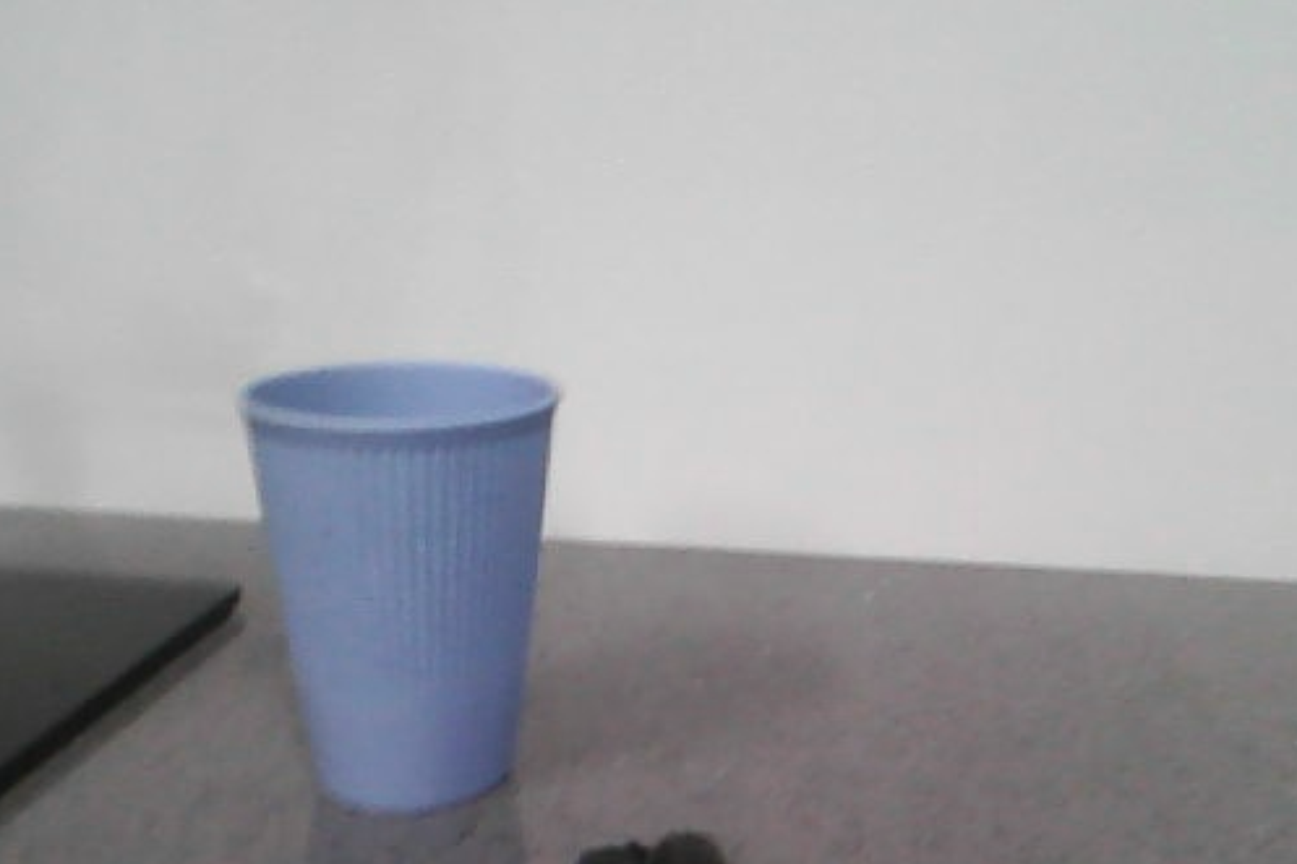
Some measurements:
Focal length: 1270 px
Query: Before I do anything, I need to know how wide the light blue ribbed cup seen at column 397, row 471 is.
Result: about 7 cm
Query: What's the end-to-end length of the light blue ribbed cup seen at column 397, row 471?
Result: about 13 cm
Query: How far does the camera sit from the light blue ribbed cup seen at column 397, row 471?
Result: about 30 cm
